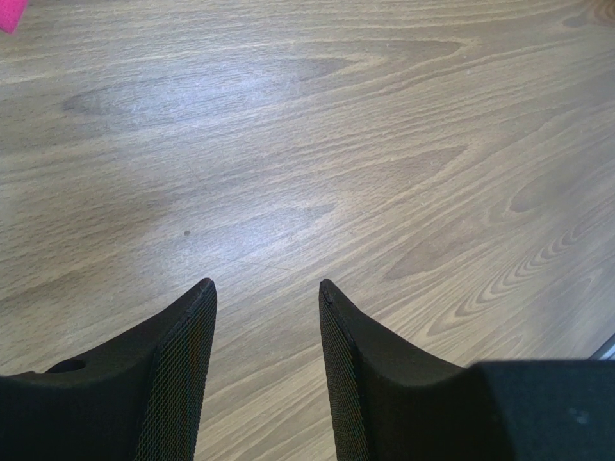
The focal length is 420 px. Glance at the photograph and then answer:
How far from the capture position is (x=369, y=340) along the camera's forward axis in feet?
0.291

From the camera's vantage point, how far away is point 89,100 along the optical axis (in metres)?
0.169

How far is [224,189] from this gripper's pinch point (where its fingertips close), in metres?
0.082

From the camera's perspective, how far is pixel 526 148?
14.88 inches

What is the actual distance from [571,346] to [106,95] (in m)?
0.563

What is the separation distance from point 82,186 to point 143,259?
43 millimetres

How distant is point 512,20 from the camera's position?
0.334m

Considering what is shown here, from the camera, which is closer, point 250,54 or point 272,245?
point 250,54

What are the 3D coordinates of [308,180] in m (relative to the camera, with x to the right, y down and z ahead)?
(0.000, -0.029, 0.243)

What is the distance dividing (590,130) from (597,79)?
50 mm

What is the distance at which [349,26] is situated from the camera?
0.243 meters

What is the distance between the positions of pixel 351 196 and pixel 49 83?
0.563 feet

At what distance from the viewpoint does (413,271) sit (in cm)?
31.3

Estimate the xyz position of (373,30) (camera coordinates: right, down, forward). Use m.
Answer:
(0.039, -0.120, 0.254)

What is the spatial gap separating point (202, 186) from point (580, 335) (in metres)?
0.521

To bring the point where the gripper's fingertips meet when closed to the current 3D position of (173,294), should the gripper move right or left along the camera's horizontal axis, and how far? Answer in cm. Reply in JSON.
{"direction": "left", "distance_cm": 5.3}

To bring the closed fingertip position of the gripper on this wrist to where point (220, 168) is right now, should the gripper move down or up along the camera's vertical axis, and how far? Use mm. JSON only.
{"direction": "up", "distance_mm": 52}

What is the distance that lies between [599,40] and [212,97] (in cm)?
41.6

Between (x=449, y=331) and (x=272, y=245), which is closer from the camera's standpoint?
(x=272, y=245)

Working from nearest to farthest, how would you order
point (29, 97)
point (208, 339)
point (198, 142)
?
point (208, 339) < point (29, 97) < point (198, 142)

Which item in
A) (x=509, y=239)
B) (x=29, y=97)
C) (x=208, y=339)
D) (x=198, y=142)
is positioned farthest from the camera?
(x=509, y=239)

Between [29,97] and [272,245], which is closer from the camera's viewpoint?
[29,97]

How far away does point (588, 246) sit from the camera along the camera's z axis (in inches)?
19.28

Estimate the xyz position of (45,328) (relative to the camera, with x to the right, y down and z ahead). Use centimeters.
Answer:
(-11.4, 4.3, 17.3)

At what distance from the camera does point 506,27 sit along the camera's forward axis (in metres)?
0.332

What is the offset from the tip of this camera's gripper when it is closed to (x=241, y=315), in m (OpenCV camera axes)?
(-0.023, 0.027, 0.083)

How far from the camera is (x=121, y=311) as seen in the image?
0.191m
